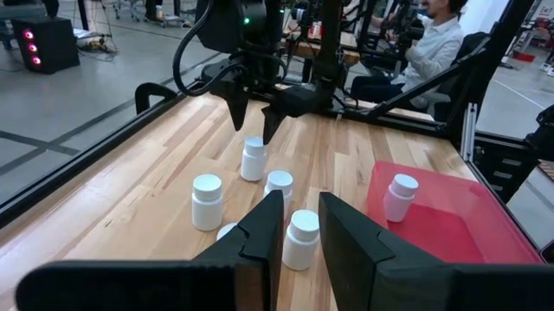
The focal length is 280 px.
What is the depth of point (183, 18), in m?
5.08
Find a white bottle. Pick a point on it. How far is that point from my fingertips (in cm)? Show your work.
Where the fingertips would meet: pixel (305, 206), depth ≈ 11.0 cm
White bottle: pixel (303, 230), depth ≈ 31.5 cm
Ahead = object depth - fingertip depth = 31.5 - 11.0 = 20.5 cm
Right of the fingertips ≈ 1.7 cm
Down from the fingertips ≈ 6.3 cm
Total distance = sqrt(ahead^2 + right^2 + down^2) = sqrt(20.5^2 + 1.7^2 + 6.3^2) = 21.5 cm
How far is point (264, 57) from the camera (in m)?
0.37
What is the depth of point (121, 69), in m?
3.16
